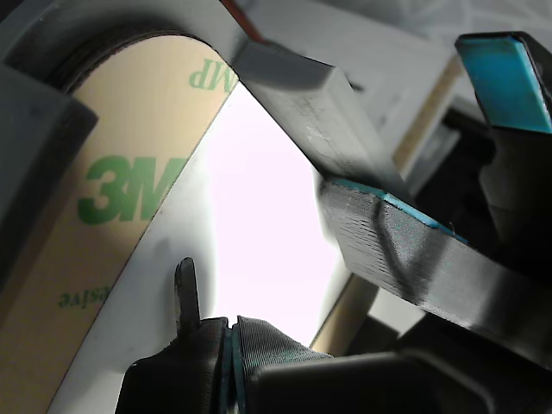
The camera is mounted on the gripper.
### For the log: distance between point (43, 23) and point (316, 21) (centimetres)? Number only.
196.6

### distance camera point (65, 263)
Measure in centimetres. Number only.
9.1

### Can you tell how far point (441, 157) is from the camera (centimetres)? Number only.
216.8

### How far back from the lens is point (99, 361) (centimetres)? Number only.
11.0

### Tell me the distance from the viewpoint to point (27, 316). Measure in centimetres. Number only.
8.8

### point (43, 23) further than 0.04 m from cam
yes

